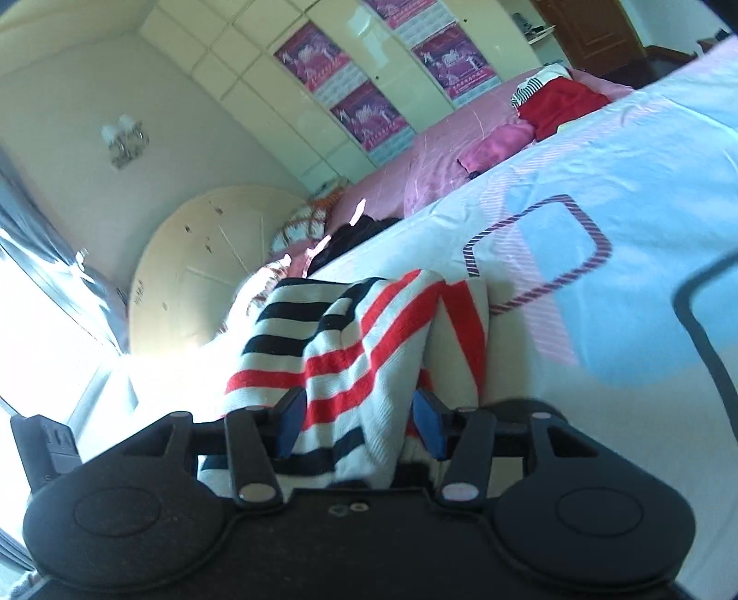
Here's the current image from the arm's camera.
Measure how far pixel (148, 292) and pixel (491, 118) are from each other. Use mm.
1646mm
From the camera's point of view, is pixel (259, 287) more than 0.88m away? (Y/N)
Y
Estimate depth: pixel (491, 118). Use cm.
116.0cm
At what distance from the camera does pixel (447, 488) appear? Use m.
0.059m
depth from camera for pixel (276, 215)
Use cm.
218.9cm
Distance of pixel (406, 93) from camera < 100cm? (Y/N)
N
